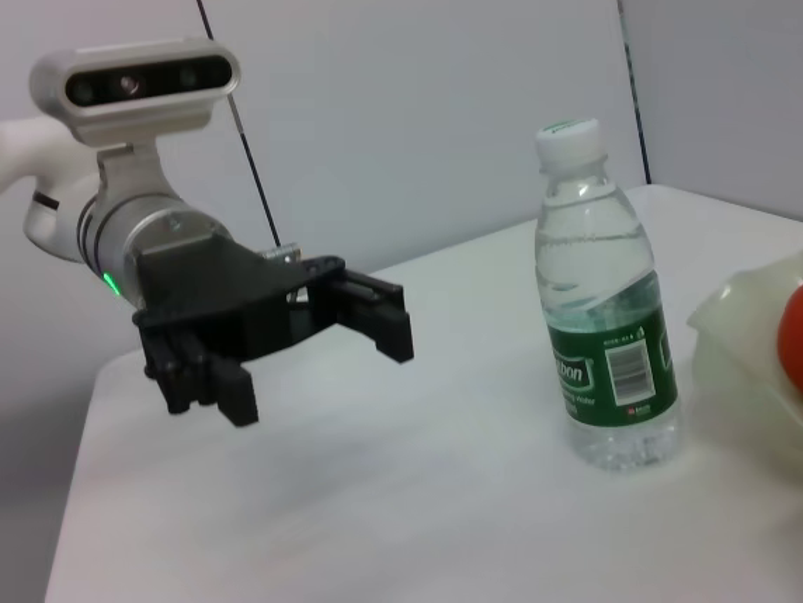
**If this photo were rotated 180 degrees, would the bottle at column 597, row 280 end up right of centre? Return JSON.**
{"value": "no"}

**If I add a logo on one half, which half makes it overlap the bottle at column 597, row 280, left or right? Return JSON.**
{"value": "right"}

